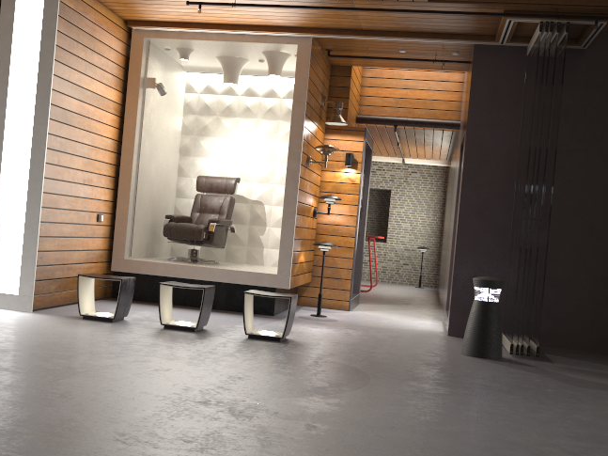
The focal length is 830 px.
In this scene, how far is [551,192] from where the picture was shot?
7493 millimetres

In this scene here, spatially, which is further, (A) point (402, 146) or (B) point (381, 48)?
(A) point (402, 146)

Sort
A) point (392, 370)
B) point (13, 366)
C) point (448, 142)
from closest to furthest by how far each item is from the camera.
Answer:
point (13, 366), point (392, 370), point (448, 142)

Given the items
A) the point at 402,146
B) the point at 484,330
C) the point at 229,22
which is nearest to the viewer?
the point at 484,330

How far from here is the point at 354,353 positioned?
6.78m

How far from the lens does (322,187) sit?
10.5 meters

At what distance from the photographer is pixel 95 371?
4917 millimetres

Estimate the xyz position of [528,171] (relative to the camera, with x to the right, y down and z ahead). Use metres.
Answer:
(2.08, -0.52, 7.84)

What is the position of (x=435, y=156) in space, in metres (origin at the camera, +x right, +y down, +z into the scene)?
(2.39, -1.30, 15.29)

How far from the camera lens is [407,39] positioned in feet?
28.2

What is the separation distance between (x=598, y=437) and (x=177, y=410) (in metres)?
2.22

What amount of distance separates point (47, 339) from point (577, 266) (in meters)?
5.33

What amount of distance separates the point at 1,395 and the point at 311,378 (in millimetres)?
2058

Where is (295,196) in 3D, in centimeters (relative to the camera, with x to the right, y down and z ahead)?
(-9, -33, 885)

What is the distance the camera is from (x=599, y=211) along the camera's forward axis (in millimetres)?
8536

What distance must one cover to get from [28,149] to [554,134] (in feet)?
15.6

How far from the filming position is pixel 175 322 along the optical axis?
7.27m

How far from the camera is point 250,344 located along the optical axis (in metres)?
6.69

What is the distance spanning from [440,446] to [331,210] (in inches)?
264

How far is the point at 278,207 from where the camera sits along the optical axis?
34.7 feet

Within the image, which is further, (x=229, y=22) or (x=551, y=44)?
(x=229, y=22)

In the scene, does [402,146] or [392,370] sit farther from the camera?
[402,146]

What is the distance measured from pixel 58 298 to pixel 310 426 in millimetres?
4569
